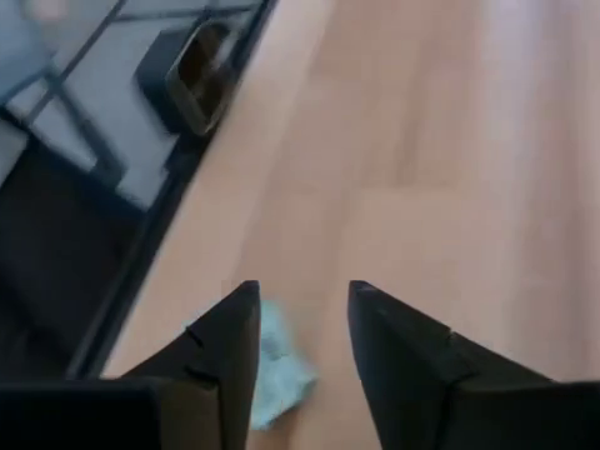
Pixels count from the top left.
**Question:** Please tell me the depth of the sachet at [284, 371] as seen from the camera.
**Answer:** 6.1 in from the camera.

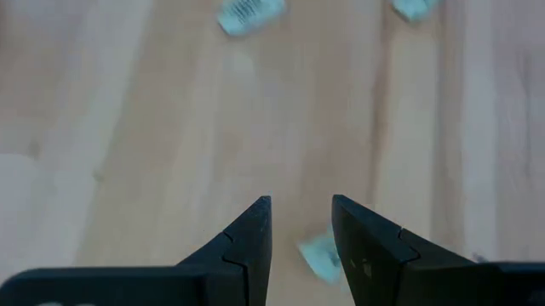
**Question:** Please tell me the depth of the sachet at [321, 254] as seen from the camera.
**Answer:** 7.2 in from the camera.

